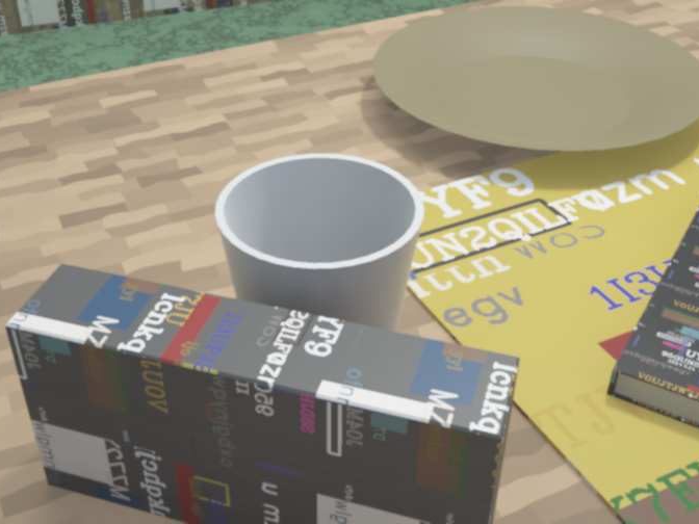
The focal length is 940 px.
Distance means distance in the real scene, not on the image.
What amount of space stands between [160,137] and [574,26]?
0.305m

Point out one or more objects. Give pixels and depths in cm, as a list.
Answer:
- cup (321, 229): 40.0 cm
- plate (542, 78): 63.2 cm
- box (255, 409): 29.5 cm

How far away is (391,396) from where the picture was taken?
28.3 cm

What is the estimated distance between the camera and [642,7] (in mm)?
750

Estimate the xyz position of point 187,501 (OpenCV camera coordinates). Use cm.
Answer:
(-5.8, 8.6, 33.4)

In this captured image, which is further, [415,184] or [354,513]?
[415,184]

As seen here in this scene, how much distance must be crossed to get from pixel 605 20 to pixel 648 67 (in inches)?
2.35

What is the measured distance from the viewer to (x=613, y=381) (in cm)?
39.3

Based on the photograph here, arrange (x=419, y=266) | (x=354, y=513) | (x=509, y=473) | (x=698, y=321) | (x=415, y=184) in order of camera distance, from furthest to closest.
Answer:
(x=415, y=184), (x=419, y=266), (x=698, y=321), (x=509, y=473), (x=354, y=513)

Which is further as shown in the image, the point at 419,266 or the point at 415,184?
the point at 415,184

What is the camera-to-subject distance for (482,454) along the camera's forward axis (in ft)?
0.908

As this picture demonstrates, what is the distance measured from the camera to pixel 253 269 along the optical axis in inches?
13.19

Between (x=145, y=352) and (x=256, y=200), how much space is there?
4.08 inches

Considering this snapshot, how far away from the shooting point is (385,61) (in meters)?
0.613

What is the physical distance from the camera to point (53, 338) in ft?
0.997

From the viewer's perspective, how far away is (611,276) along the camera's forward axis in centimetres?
46.4

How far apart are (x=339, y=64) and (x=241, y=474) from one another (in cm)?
40.8

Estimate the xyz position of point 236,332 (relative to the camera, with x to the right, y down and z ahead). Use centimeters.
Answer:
(-3.7, 2.3, 30.5)
